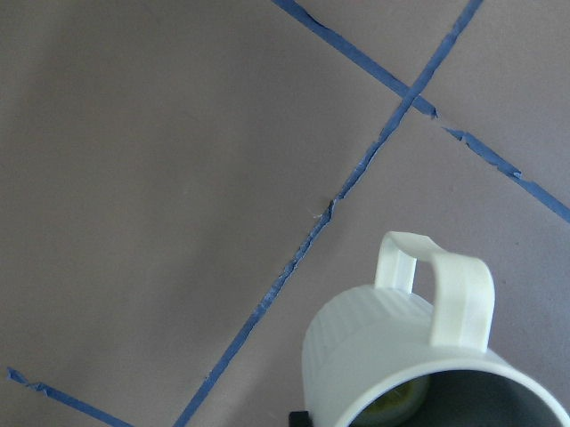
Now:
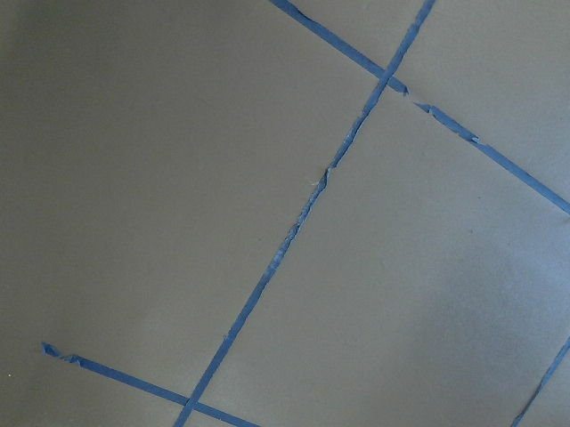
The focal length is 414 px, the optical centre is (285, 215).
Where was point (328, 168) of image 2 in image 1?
[333, 199]
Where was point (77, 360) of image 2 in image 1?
[43, 389]
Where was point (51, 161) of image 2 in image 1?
[21, 175]
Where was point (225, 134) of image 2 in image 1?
[216, 155]
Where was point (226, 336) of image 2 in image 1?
[207, 378]
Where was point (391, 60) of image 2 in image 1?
[418, 77]
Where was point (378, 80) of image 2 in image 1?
[400, 99]
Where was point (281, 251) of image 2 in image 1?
[274, 289]
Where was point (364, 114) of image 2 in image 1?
[381, 139]
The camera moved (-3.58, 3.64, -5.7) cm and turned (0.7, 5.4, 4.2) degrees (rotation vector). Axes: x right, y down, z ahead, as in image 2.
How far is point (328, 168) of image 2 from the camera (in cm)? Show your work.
In image 1: (333, 199)
Lens distortion: small
Without the rotation = (333, 199) rotated by (-0.7, -5.4, -4.2) degrees = (293, 202)
Disparity in x = 293 - 328 = -35 px
Pixels from centre = 293 - 285 = 8 px
Depth = (focal length × move right - pixels from centre × move ahead) / disparity = (414 × (-3.58) - 8 × (-5.7)) / (-35) = (-1482.12 - (-45.6)) / (-35) = -1436.52 / (-35) = 41.0 cm
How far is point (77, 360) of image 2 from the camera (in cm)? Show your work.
In image 1: (43, 389)
Lens distortion: small
Without the rotation = (43, 389) rotated by (-0.7, -5.4, -4.2) degrees = (1, 426)
Disparity in x = 1 - 77 = -76 px
Pixels from centre = 1 - 285 = -284 px
Depth = (focal length × move right - pixels from centre × move ahead) / disparity = (414 × (-3.58) - (-284) × (-5.7)) / (-76) = (-1482.12 - 1618.8) / (-76) = -3100.92 / (-76) = 40.8 cm
